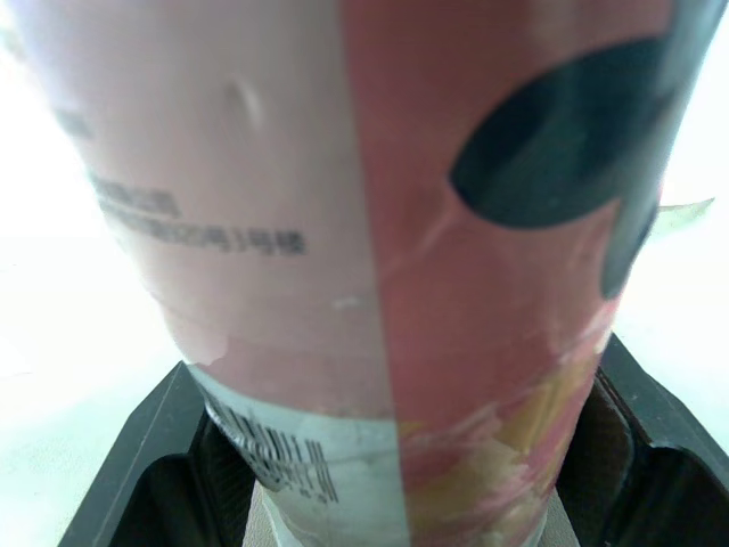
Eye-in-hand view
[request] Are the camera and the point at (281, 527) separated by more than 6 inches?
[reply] no
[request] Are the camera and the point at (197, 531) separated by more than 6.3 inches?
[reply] no
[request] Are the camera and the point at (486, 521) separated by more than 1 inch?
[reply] yes
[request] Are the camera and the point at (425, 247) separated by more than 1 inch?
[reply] yes
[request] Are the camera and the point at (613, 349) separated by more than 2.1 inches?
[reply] yes
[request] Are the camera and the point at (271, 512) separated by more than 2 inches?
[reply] yes
